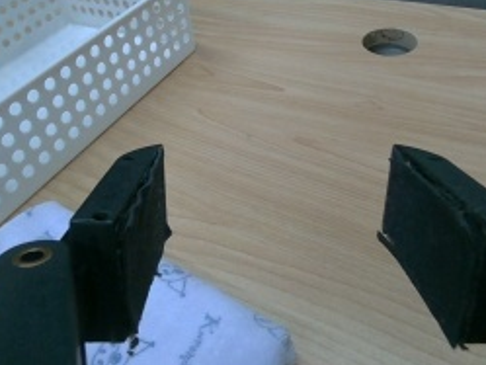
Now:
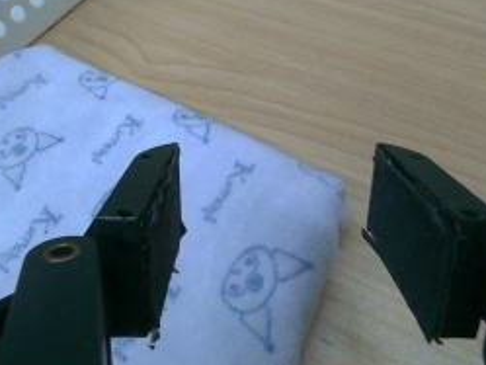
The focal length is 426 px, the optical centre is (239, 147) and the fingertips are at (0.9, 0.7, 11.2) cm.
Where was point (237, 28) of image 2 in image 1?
[209, 181]
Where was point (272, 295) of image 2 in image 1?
out of view
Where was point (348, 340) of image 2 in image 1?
out of view
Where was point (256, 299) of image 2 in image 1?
out of view
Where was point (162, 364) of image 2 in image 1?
out of view
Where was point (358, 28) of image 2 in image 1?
[305, 183]
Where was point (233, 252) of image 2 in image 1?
out of view
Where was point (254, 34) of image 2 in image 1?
[223, 187]
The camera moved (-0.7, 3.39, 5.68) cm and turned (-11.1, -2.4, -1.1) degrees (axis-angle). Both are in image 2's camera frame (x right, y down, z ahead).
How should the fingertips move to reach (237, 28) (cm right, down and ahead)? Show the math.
In image 1: (209, 181)
Lens distortion: small
Corrected for the turn = (209, 181) rotated by (11.1, 2.4, 1.1) degrees = (227, 98)
Parallax in y = 98 - 28 = 70 px
Pixels from centre = 98 - 147 = -49 px
Depth = (focal length * move down - pixels from centre * move ahead) / parallax = (426 * 3.39 - (-49) * 5.68) / 70 = (1444.14 - (-278.32)) / 70 = 1722.46 / 70 = 24.6 cm
Right of the camera = (x - centre x) * depth / focal length = (237 - 239) * 24.6 / 426 = -0.1 cm
Down from the camera = (y - centre y) * depth / focal length = (28 - 147) * 24.6 / 426 = -6.9 cm
Offset = (right, down, depth) - fingertips = (-0.1, -6.9, 24.6) - (0.9, 0.7, 11.2) = (-1.0, -7.6, 13.4) cm
Between the fingers? no
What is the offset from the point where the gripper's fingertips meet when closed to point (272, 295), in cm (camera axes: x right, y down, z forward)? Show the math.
In image 1: out of view, so can't triangulate
Depth ≈ 12.4 cm
Right of the camera = (x - centre x) * depth / focal length = (272 - 239) * 12.4 / 426 = 1.0 cm
Down from the camera = (y - centre y) * depth / focal length = (295 - 147) * 12.4 / 426 = 4.3 cm
Offset = (right, down, depth) - fingertips = (1.0, 4.3, 12.4) - (0.9, 0.7, 11.2) = (0.1, 3.6, 1.2) cm
Between the fingers? no
